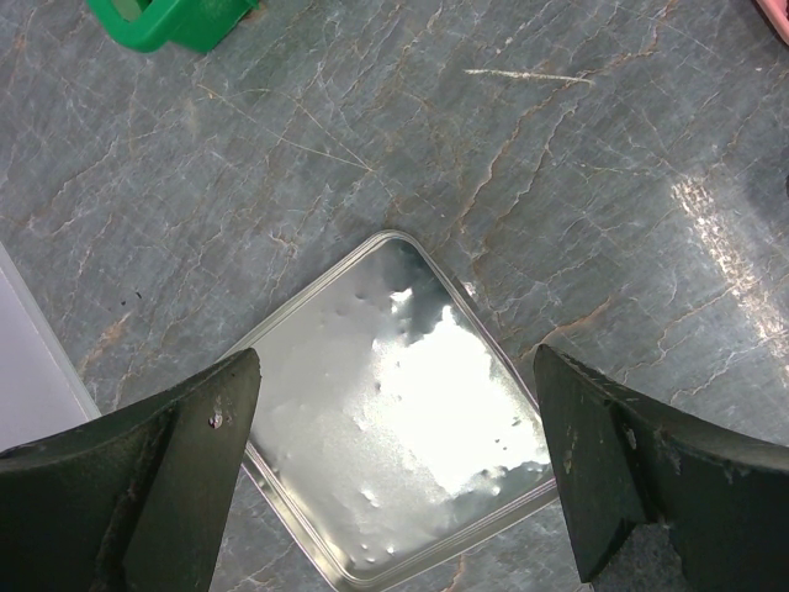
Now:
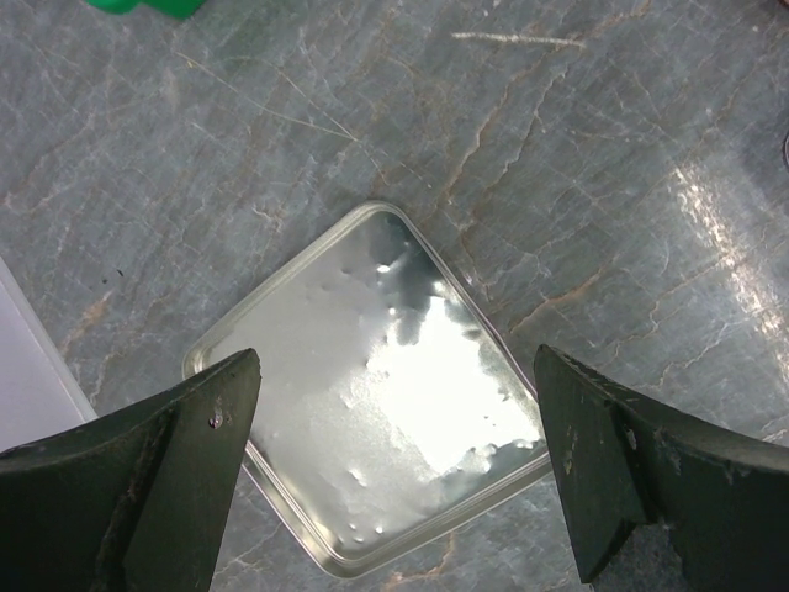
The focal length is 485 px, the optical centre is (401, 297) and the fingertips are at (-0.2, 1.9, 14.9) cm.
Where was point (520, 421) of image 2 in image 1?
[531, 444]
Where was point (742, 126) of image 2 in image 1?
[747, 162]
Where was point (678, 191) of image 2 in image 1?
[685, 224]
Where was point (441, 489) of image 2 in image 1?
[452, 510]
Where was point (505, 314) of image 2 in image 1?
[516, 340]
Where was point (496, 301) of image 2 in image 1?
[507, 328]
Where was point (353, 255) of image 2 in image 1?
[367, 282]
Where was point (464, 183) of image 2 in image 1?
[476, 213]
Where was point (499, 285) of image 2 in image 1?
[510, 312]
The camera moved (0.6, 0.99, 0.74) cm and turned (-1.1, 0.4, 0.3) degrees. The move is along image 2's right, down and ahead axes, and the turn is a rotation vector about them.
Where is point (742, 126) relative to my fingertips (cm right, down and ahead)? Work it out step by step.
Match in image 1: (747, 162)
Lens distortion: small
Corrected for the turn = (747, 162) rotated by (1.1, -0.4, -0.3) degrees = (743, 151)
Parallax in y = 151 - 126 = 25 px
Pixels from centre = 151 - 297 = -146 px
Depth = (focal length * move down - pixels from centre * move ahead) / parallax = (485 * 0.99 - (-146) * 0.74) / 25 = (480.15 - (-108.04)) / 25 = 588.19 / 25 = 23.5 cm
Right of the camera ≈ 16.8 cm
Down from the camera ≈ -8.4 cm
From the fingertips = (right, down, depth) - fingertips = (16.8, -8.4, 23.5) - (-0.2, 1.9, 14.9) = (17.0, -10.3, 8.6) cm
If I closed now, would that point be between the fingertips? no
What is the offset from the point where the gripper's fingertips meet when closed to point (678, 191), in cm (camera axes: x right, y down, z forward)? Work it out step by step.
Match in image 1: (685, 224)
Lens distortion: small
Corrected for the turn = (685, 224) rotated by (1.1, -0.4, -0.3) degrees = (681, 213)
Parallax in y = 213 - 191 = 22 px
Pixels from centre = 213 - 297 = -84 px
Depth = (focal length * move down - pixels from centre * move ahead) / parallax = (485 * 0.99 - (-84) * 0.74) / 22 = (480.15 - (-62.16)) / 22 = 542.31 / 22 = 24.7 cm
Right of the camera ≈ 14.3 cm
Down from the camera ≈ -5.4 cm
From the fingertips = (right, down, depth) - fingertips = (14.3, -5.4, 24.7) - (-0.2, 1.9, 14.9) = (14.5, -7.3, 9.8) cm
If I closed now, would that point be between the fingertips? no
